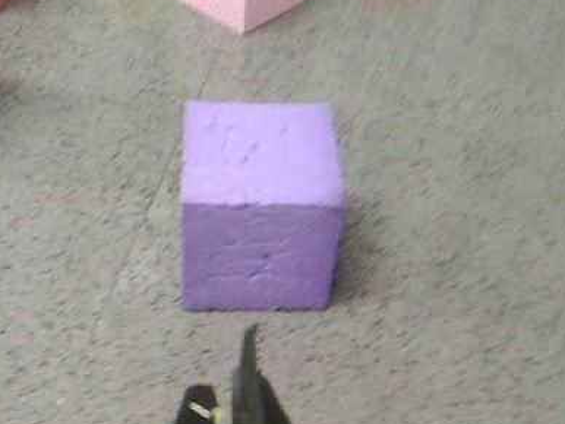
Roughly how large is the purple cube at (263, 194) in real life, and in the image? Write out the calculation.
True span ~ 8.2 cm
Edges: (263, 104), (263, 309)
Apparent span = 309 - 104 = 205 px
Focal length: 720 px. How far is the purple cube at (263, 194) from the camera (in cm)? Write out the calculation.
Depth = focal length * true span / apparent span = 720 * 8.2 / 205 = 28.8 cm
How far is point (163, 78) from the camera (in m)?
0.407
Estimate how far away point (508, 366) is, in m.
0.274
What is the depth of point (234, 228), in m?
0.258
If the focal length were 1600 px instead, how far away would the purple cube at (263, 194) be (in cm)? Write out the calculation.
Depth = focal length * true span / apparent span = 1600 * 8.2 / 205 = 64.0 cm
